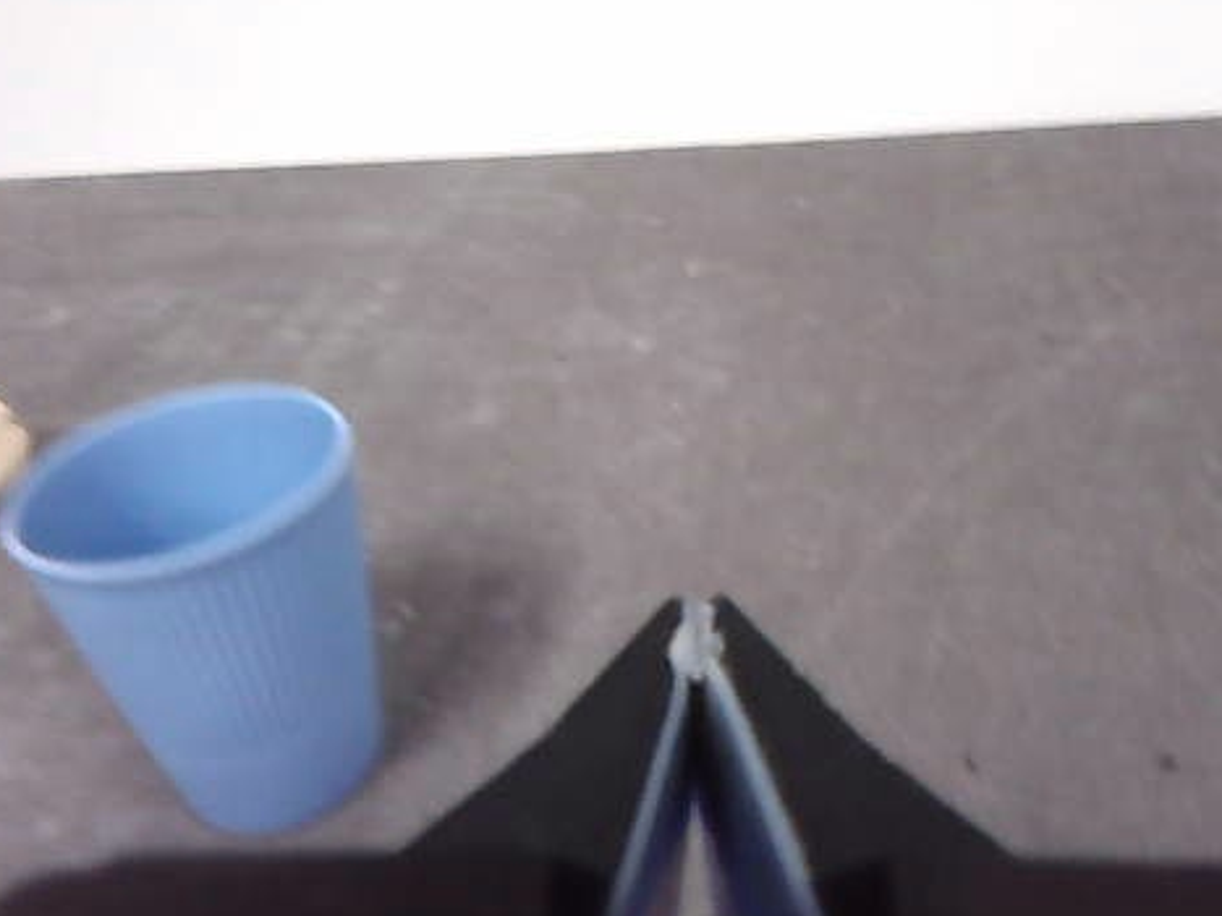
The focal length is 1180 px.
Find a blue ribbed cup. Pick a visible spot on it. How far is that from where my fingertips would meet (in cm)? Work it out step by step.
Where the fingertips would meet: at (697, 626), depth ≈ 13.4 cm
Blue ribbed cup: at (187, 527), depth ≈ 34.1 cm
Ahead = object depth - fingertip depth = 34.1 - 13.4 = 20.7 cm
Right of the fingertips ≈ -14.7 cm
Down from the fingertips ≈ 1.1 cm
Distance = √(ahead² + right² + down²) = √(20.7² + (-14.7)² + 1.1²) = 25.4 cm
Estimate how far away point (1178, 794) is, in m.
0.315
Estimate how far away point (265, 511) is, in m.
0.343
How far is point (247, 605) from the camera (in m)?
0.281
